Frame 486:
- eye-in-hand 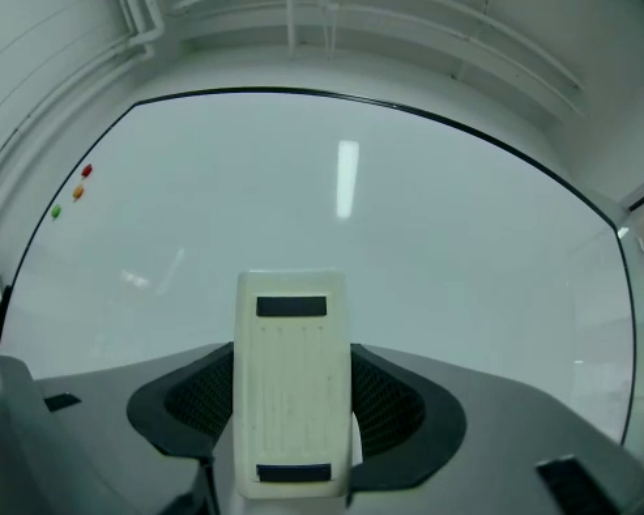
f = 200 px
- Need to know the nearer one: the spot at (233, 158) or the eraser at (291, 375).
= eraser at (291, 375)
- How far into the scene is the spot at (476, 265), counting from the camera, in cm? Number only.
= 15.5
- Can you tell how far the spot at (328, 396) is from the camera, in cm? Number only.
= 7.8
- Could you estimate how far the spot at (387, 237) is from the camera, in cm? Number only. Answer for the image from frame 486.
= 16.4
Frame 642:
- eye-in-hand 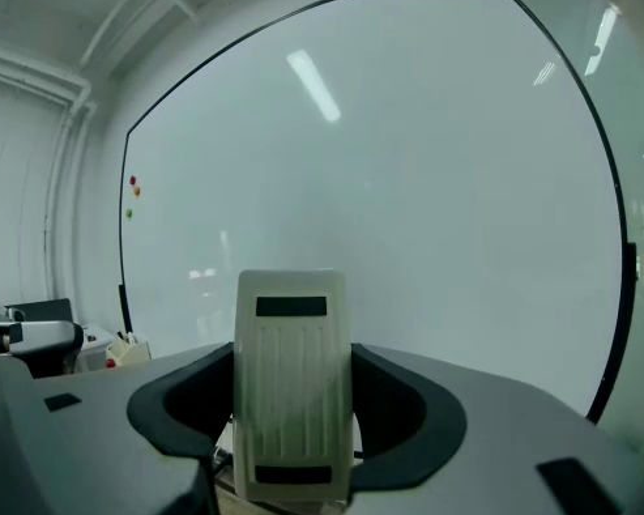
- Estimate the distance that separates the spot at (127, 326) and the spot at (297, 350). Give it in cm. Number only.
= 77.7
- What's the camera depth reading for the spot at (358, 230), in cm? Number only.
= 24.8
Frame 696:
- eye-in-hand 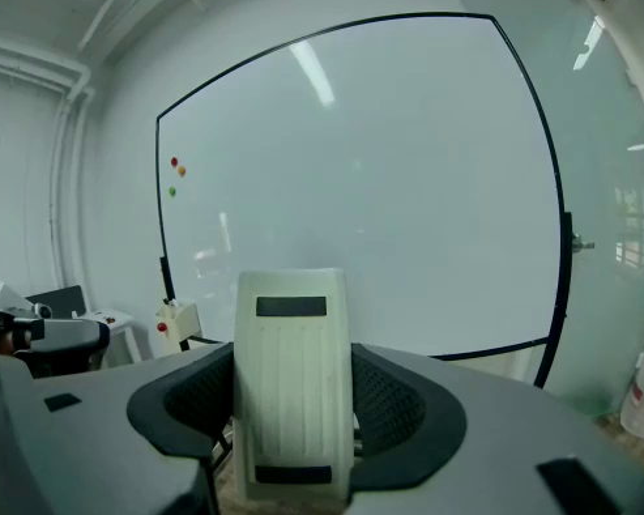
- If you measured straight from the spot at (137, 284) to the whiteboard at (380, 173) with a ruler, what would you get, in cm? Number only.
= 164.0
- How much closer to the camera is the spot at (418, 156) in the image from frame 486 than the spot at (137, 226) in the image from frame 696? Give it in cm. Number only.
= 79.5
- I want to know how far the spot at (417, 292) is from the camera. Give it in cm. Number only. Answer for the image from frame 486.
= 14.6
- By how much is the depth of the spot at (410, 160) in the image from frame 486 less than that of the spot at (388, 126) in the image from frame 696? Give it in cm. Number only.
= 17.4
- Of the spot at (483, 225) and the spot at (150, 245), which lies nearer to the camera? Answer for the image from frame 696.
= spot at (483, 225)
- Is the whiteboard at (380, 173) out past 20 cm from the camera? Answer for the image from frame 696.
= yes
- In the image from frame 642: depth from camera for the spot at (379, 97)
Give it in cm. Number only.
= 22.5
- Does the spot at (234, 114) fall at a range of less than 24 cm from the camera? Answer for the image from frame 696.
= no
